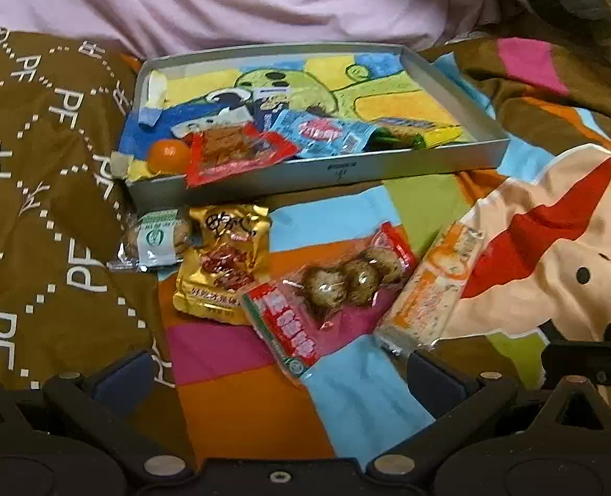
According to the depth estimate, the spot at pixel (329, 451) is 7.2 inches from the camera.
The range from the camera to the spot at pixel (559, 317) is 10.0 inches.
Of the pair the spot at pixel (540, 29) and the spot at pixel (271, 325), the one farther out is the spot at pixel (540, 29).
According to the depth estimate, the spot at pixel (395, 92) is 17.8 inches from the camera.
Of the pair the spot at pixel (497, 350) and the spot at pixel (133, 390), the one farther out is the spot at pixel (497, 350).
